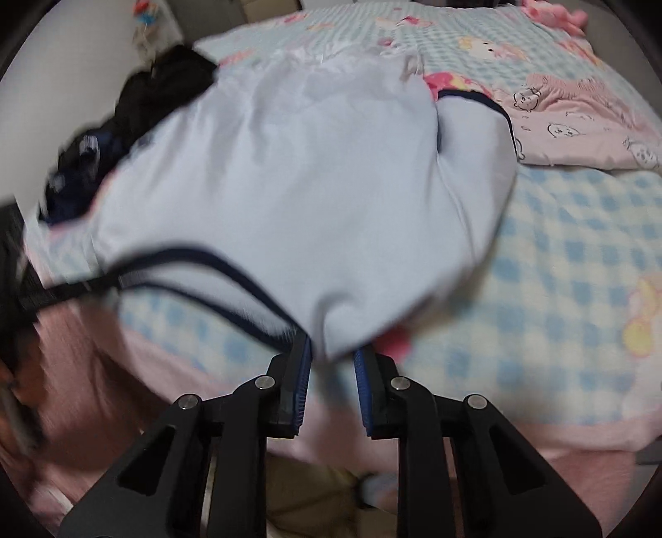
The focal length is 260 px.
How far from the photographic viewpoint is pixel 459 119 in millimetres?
142

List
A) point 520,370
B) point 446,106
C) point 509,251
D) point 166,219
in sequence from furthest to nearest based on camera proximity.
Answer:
point 166,219, point 446,106, point 509,251, point 520,370

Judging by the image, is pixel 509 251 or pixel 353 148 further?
pixel 353 148

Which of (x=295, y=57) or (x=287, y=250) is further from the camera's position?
(x=295, y=57)

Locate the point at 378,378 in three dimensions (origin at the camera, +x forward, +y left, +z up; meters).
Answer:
(0.083, -0.017, -0.039)

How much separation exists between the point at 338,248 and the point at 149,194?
22.5cm

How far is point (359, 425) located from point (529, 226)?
157 millimetres

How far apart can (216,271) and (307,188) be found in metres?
0.08

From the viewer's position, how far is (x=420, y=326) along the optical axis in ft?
0.40

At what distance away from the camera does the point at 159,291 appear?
0.536 feet

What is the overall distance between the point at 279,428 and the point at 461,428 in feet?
0.19

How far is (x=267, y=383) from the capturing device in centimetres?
7.7

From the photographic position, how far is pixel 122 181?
0.853ft

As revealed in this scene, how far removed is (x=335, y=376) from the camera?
12.0 cm

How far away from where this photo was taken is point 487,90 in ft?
0.74

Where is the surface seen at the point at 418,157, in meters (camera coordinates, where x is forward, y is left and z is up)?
(0.143, -0.056, 0.070)

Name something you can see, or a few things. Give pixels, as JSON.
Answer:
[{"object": "pink garment", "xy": [579, 124]}]

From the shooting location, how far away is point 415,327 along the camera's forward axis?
0.400 ft
